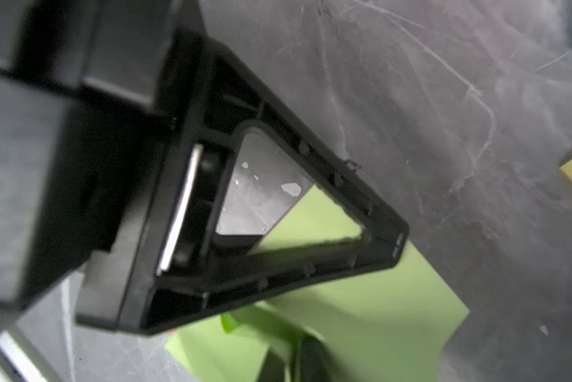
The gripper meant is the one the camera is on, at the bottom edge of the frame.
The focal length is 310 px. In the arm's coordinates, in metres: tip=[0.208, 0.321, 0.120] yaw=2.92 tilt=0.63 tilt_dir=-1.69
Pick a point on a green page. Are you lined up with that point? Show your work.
Green page: pixel (383, 318)
Spot straight below the gripper: (285, 357)
Error right in the picture ≈ 0.033 m
Error up in the picture ≈ 0.009 m
Picture right, in the arm's axes = (cos(yaw), sin(yaw)) = (cos(2.92), sin(2.92)) = (-0.976, 0.220)
Picture up, in the arm's axes = (-sin(yaw), cos(yaw)) = (-0.220, -0.976)
Move = error right * picture right + error up * picture up = 0.033 * (-0.976, 0.220) + 0.009 * (-0.220, -0.976) = (-0.034, -0.002) m
Goal = tip + move = (0.208, 0.321) + (-0.034, -0.002) = (0.174, 0.319) m
Length of the move = sqrt((-0.034)^2 + (-0.002)^2) = 0.034 m
Lined up (within 0.02 m)? 0.034 >= 0.02, so no
